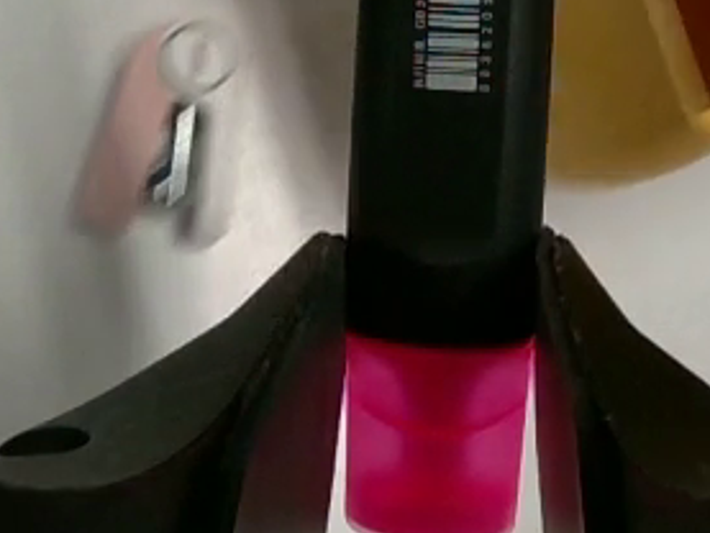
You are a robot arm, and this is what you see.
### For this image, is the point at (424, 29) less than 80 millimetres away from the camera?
no

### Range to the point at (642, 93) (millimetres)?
189 millimetres

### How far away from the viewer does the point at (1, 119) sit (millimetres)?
313 millimetres

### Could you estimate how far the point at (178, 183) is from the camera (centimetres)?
30.2 centimetres

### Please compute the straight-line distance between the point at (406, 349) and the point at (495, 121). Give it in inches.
1.3 inches

